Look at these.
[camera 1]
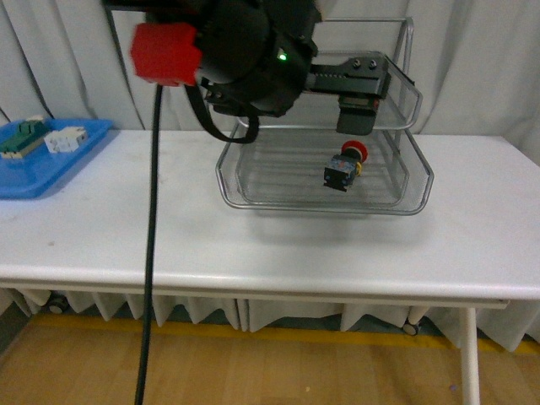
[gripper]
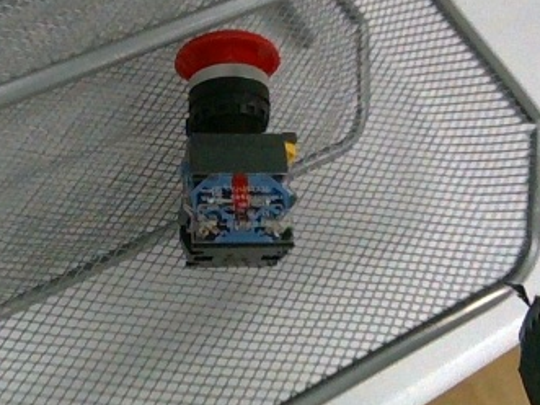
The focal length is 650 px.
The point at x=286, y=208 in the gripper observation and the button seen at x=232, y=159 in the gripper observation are 24 millimeters apart.
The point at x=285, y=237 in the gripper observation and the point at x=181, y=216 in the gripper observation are 36 millimeters apart.
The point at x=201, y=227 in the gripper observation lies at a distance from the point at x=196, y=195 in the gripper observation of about 11 millimeters.
